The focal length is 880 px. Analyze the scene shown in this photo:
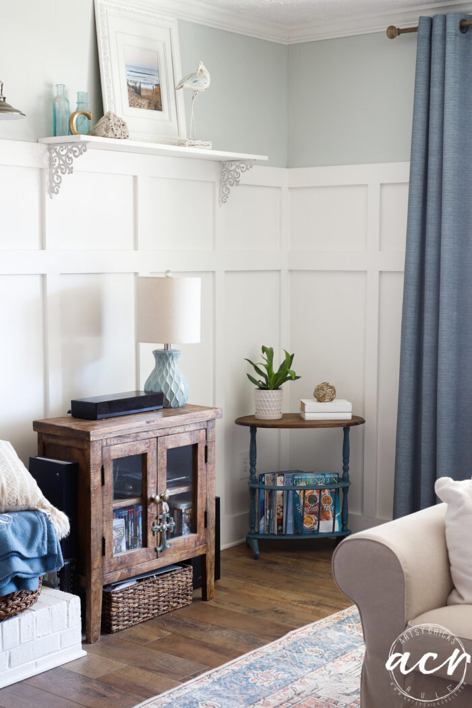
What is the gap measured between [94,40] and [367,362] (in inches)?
79.1

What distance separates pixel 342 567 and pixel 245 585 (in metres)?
1.54

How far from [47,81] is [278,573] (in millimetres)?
2377

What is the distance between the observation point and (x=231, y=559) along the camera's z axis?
427 cm

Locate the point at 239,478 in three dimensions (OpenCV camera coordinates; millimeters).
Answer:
(16, 640, 4512)

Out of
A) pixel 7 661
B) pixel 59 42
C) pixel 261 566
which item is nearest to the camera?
pixel 7 661

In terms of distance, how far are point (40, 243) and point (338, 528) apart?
2001 mm

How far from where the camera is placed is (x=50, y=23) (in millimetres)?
3447

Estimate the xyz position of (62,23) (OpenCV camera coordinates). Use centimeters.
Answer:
(-69, -131, 349)

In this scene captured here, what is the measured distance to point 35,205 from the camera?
3451mm

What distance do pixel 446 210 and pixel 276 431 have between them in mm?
1495

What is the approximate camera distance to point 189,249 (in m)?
4.14

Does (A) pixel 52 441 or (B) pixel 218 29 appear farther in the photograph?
(B) pixel 218 29

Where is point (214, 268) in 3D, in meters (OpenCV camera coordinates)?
(-0.10, -0.41, 4.26)

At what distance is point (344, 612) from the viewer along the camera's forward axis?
141 inches

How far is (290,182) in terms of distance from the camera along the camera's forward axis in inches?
183

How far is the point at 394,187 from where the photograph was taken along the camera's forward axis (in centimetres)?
430

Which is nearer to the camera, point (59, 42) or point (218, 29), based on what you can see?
point (59, 42)

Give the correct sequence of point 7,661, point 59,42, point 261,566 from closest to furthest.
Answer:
point 7,661 → point 59,42 → point 261,566

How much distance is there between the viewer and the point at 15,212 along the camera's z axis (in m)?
3.38

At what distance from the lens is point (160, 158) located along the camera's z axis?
12.9 feet

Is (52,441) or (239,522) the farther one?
(239,522)

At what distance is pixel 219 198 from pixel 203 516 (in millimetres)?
1566
